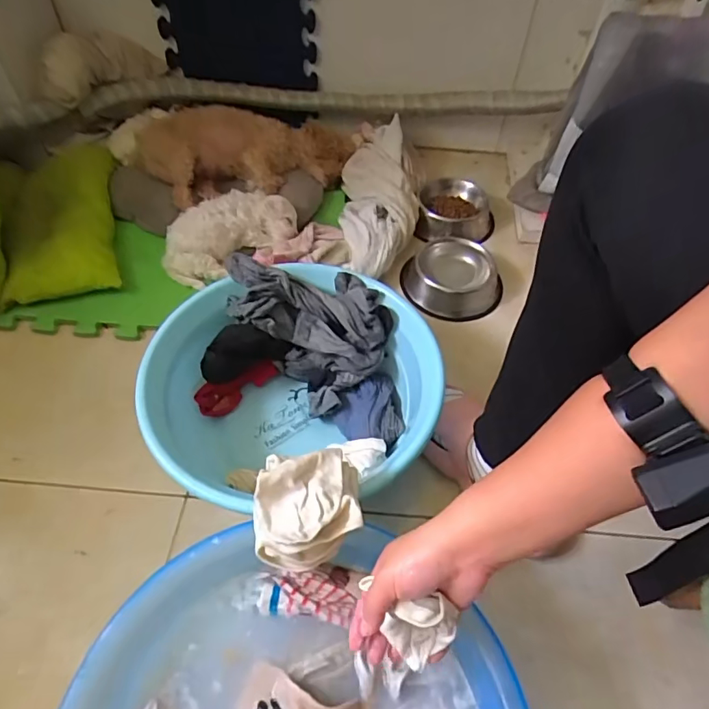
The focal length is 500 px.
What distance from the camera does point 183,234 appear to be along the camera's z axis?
2.654 ft

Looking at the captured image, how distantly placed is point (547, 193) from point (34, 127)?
0.974m

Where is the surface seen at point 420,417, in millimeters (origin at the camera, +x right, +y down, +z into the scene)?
(73, 70, 553)

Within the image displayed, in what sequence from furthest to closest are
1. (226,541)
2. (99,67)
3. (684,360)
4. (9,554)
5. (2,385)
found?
(99,67), (2,385), (9,554), (226,541), (684,360)

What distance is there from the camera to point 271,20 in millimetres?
975

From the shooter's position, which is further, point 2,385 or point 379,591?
point 2,385

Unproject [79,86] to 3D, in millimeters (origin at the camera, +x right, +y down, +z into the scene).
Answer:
(-501, -489, 912)

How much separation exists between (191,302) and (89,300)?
272mm

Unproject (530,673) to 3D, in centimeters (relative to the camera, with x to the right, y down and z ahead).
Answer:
(17.9, 32.4, 50.9)

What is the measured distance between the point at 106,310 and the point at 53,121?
440mm

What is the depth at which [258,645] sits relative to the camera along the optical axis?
1.510 feet

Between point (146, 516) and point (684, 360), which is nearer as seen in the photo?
point (684, 360)

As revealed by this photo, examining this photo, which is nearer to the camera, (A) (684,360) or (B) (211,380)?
(A) (684,360)

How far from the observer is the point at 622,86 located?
0.770m

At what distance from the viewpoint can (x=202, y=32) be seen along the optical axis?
41.49 inches

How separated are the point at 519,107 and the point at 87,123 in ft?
2.735

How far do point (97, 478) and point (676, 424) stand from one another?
63.0 cm

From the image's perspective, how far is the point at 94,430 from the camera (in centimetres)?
68.4

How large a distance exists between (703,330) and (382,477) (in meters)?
0.306

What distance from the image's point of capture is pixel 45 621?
53.4 centimetres

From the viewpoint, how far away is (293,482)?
1.436 ft

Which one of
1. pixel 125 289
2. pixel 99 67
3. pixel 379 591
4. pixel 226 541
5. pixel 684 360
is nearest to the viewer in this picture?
pixel 684 360

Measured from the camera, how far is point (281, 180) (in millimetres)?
942
